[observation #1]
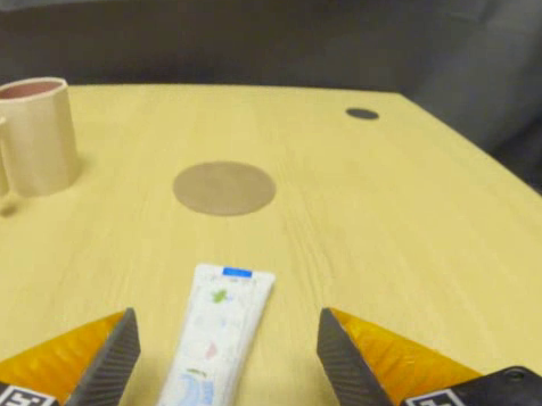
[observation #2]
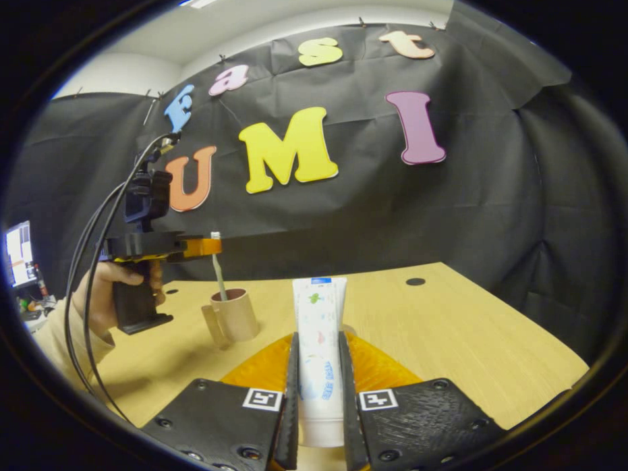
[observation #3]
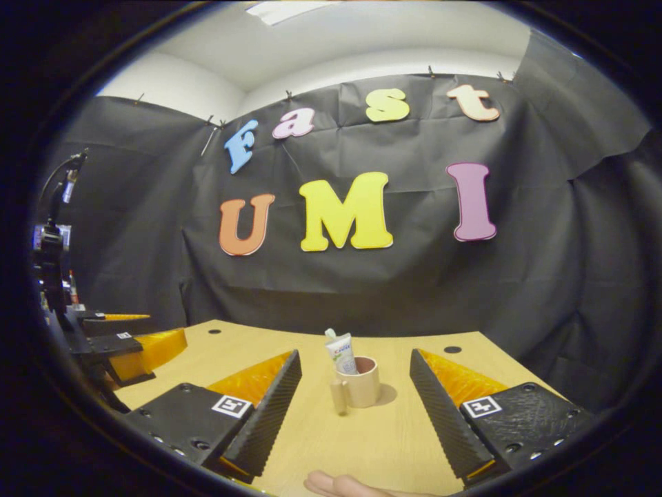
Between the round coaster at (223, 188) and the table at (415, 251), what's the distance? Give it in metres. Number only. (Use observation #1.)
0.176

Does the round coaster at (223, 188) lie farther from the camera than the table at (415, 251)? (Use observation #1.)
yes

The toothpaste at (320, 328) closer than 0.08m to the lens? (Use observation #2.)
no

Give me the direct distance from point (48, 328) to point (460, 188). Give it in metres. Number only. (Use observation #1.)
0.389

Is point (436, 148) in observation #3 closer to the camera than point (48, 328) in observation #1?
no

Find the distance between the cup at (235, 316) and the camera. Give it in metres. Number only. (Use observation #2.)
0.340

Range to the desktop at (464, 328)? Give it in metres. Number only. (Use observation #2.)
0.264

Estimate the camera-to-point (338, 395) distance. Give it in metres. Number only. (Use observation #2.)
0.085

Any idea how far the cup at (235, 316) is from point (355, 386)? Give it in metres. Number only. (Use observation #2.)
0.322

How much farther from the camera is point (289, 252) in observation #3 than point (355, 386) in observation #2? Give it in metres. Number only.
0.817

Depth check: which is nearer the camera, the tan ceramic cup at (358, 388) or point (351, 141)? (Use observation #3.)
tan ceramic cup at (358, 388)

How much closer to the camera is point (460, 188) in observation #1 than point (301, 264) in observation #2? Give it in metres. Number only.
0.408

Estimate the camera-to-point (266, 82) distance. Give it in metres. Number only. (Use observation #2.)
0.715

